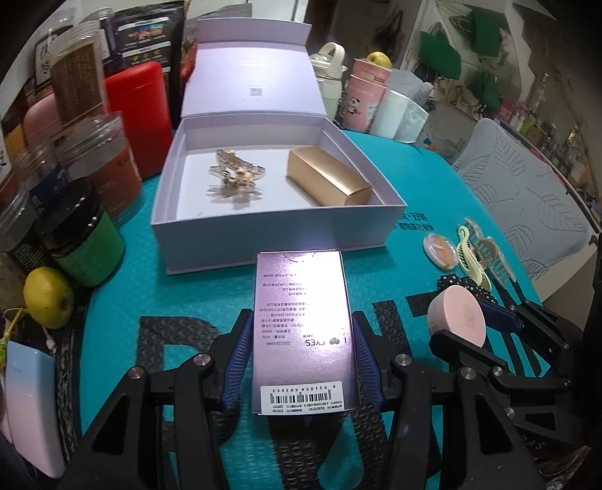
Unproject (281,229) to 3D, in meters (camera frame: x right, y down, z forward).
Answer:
(-0.014, -0.019, 0.177)

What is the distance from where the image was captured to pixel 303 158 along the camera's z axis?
9.74 inches

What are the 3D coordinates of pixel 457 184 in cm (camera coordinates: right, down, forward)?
(34.4, -15.3, 40.0)

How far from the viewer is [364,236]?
216 millimetres

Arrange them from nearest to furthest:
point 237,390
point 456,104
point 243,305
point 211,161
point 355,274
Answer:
point 237,390, point 243,305, point 355,274, point 211,161, point 456,104

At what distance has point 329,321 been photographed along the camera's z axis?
110 millimetres

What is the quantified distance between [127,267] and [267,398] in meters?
0.172

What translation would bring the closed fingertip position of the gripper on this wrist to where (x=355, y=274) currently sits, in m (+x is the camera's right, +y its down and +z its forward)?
(0.052, -0.016, 0.080)

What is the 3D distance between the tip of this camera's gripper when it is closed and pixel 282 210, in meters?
0.074

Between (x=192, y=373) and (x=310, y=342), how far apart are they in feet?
0.186

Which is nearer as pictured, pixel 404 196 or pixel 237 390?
pixel 237 390

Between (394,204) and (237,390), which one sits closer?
(237,390)

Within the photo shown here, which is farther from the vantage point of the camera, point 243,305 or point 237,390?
point 243,305

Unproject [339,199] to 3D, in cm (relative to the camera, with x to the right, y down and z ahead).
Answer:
(4.1, -5.6, 22.7)

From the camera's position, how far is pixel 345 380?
0.310 feet

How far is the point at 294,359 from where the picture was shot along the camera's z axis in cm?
10.0

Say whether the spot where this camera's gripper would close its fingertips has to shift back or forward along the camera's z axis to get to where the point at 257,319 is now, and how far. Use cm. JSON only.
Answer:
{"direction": "back", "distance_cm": 2.1}

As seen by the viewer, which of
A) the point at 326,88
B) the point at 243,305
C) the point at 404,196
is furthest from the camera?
the point at 326,88

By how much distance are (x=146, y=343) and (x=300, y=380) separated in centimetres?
12.2

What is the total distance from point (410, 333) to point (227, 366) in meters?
0.167

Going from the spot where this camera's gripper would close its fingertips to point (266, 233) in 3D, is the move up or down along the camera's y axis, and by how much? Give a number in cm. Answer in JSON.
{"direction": "up", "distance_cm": 5.1}

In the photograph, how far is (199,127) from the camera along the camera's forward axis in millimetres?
271

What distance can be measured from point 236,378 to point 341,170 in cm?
22.8

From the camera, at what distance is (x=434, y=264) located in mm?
240

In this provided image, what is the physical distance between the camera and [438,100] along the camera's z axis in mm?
1479

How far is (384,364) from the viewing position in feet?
0.244

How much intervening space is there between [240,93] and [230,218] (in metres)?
0.253
